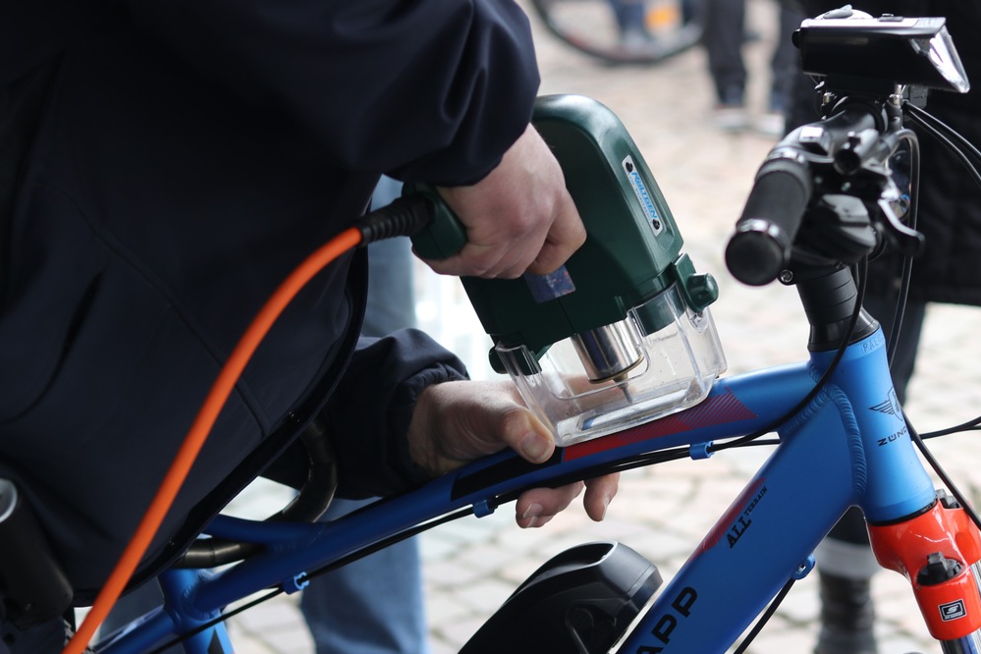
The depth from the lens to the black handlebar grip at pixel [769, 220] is 1.179 m.
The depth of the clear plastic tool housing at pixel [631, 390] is 1.433 m.
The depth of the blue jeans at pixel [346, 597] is 2.177 m.
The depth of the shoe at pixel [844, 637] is 2.316 m.
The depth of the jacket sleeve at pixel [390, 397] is 1.526 m.
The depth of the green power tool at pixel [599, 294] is 1.341 m.
